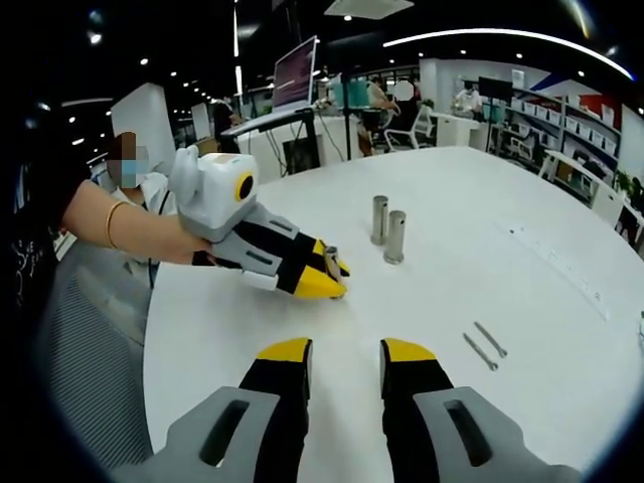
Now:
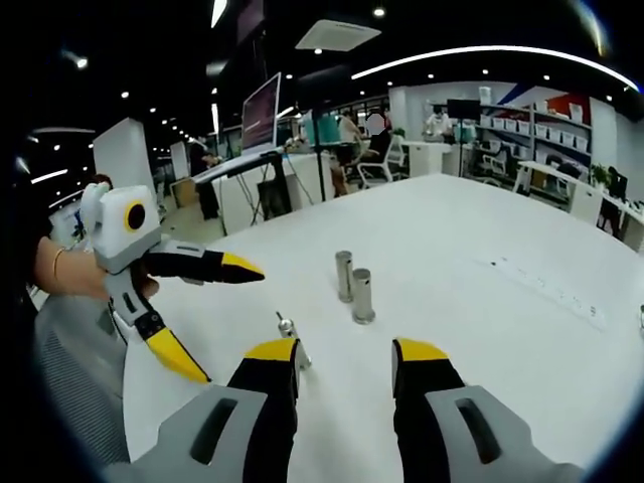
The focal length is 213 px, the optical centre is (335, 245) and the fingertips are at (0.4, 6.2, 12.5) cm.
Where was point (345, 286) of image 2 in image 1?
[378, 229]
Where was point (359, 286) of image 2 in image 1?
[394, 226]
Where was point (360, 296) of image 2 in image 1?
[394, 236]
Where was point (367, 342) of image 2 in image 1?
[396, 281]
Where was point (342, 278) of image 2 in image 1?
[377, 221]
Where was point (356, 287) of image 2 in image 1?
[390, 229]
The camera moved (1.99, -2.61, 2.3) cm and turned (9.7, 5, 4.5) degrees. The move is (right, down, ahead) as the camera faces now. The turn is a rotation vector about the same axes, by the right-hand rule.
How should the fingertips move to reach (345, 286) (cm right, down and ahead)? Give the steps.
Same point in image 1: (378, 229)
Lens distortion: small
Corrected for the turn = (378, 229) rotated by (-9.7, -5, -4.5) degrees = (359, 263)
Shift in y = 263 − 286 = -23 px
Pixels from centre = 263 − 245 = 18 px
Depth = (focal length × move down − pixels from centre × move ahead) / shift = (213 × (-2.61) − 18 × 2.3) / (-23) = (-555.93 − 41.4) / (-23) = -597.33 / (-23) = 26.0 cm
Right of the camera = (x − centre x) × depth / focal length = (345 − 335) × 26.0 / 213 = 1.2 cm
Down from the camera = (y − centre y) × depth / focal length = (286 − 245) × 26.0 / 213 = 5.0 cm
From the fingertips = (right, down, depth) − fingertips = (1.2, 5.0, 26.0) − (0.4, 6.2, 12.5) = (0.8, -1.2, 13.5) cm
Between the fingers? no
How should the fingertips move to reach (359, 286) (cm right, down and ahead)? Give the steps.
Same point in image 1: (394, 226)
Lens distortion: small
Corrected for the turn = (394, 226) rotated by (-9.7, -5, -4.5) degrees = (374, 258)
Shift in y = 258 − 286 = -28 px
Pixels from centre = 258 − 245 = 13 px
Depth = (focal length × move down − pixels from centre × move ahead) / shift = (213 × (-2.61) − 13 × 2.3) / (-28) = (-555.93 − 29.9) / (-28) = -585.83 / (-28) = 20.9 cm
Right of the camera = (x − centre x) × depth / focal length = (359 − 335) × 20.9 / 213 = 2.4 cm
Down from the camera = (y − centre y) × depth / focal length = (286 − 245) × 20.9 / 213 = 4.0 cm
From the fingertips = (right, down, depth) − fingertips = (2.4, 4.0, 20.9) − (0.4, 6.2, 12.5) = (2.0, -2.2, 8.4) cm
Between the fingers? no
